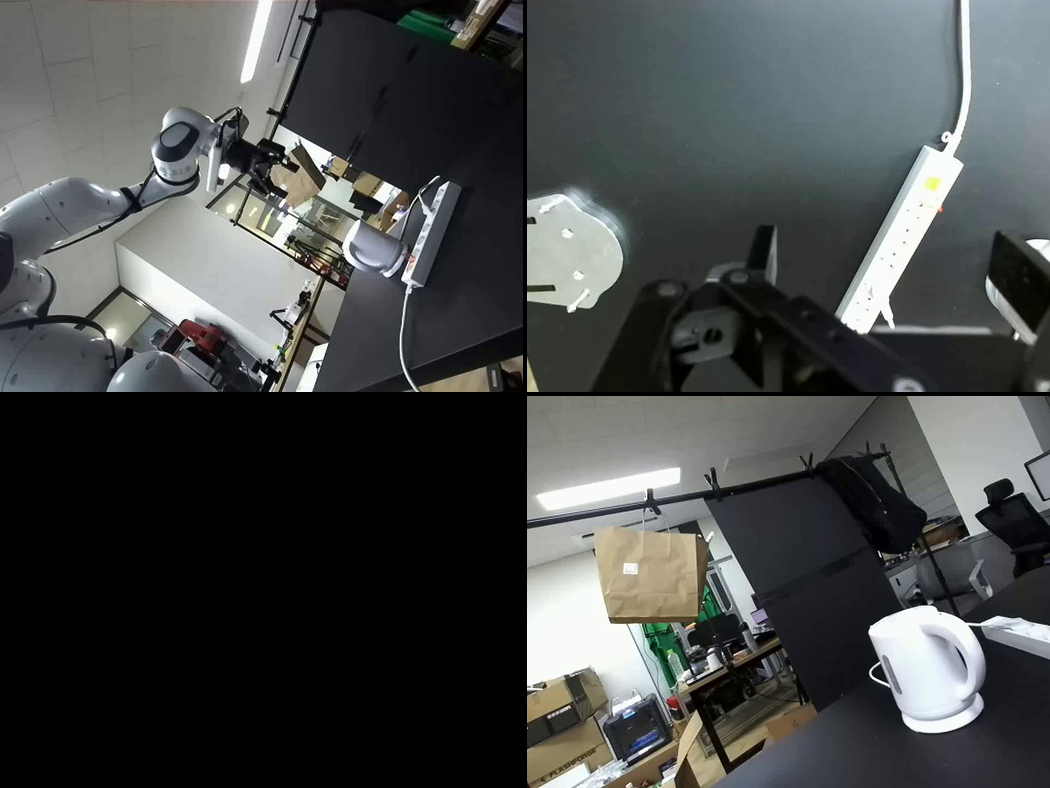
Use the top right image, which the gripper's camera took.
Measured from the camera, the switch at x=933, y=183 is 54.2 centimeters away.
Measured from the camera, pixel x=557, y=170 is 59.3 centimeters away.
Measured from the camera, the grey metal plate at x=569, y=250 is 61.9 centimeters away.
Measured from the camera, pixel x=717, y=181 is 58.6 centimeters away.
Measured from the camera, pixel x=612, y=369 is 8.3 centimeters away.
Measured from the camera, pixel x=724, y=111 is 55.1 centimeters away.
